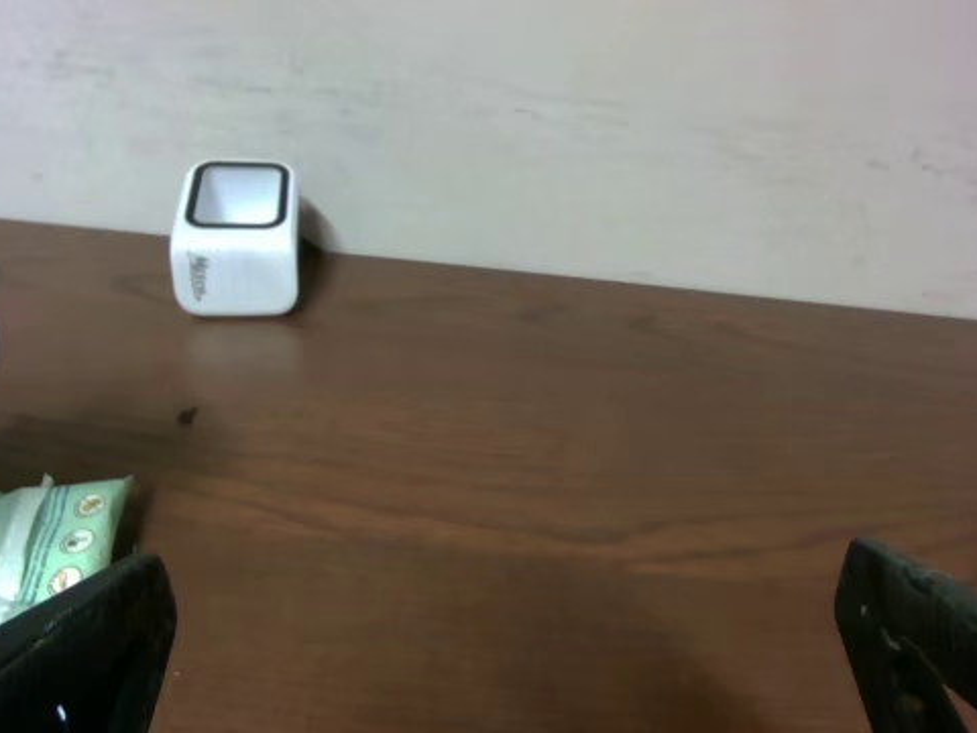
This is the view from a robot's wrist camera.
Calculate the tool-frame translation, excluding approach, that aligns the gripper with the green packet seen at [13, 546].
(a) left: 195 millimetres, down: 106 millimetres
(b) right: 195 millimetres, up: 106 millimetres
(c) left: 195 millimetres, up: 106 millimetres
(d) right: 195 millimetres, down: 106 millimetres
a
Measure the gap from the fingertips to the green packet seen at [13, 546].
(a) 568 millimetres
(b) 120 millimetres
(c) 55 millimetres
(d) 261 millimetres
d
